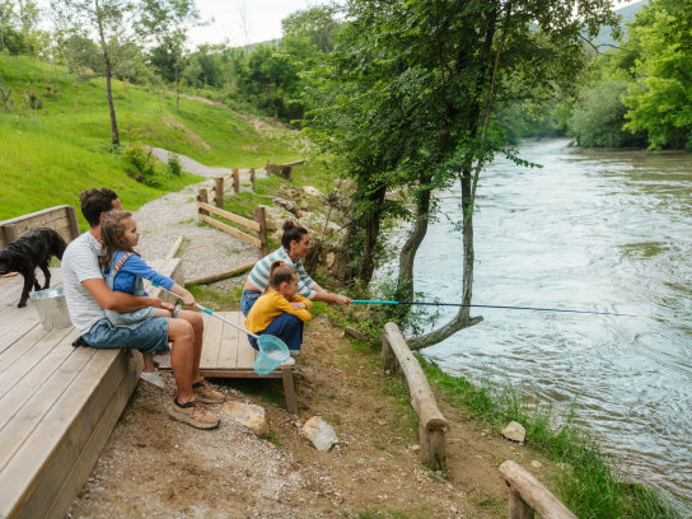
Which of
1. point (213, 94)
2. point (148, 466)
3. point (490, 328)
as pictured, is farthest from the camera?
point (213, 94)

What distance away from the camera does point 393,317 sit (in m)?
7.86

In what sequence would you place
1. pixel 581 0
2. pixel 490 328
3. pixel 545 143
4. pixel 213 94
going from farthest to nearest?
pixel 545 143 → pixel 213 94 → pixel 490 328 → pixel 581 0

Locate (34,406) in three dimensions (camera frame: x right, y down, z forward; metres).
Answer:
(-1.78, 0.84, 2.79)

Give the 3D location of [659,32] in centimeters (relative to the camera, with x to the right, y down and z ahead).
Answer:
(1728, -1251, 2646)

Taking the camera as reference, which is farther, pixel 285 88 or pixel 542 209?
pixel 285 88

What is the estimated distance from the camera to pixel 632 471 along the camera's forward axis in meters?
4.88

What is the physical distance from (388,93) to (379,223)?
2842 millimetres

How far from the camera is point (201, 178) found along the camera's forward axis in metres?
20.3

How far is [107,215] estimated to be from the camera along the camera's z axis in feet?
11.1

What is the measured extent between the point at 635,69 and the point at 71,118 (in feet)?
116

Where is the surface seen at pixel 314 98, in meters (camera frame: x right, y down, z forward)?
(-0.54, -2.80, 8.40)

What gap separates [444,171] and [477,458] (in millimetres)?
3667

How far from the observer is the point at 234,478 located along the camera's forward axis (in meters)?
3.09

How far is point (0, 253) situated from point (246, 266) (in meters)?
4.23

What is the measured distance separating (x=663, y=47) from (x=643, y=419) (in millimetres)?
32845

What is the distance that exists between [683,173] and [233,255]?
24.2 metres

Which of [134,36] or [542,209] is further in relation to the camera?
[134,36]

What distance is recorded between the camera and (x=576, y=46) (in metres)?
6.84

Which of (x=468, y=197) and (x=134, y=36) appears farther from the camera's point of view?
(x=134, y=36)

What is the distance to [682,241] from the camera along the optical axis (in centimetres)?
1341

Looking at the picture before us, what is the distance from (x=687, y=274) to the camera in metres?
11.1

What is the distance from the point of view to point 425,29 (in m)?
6.04
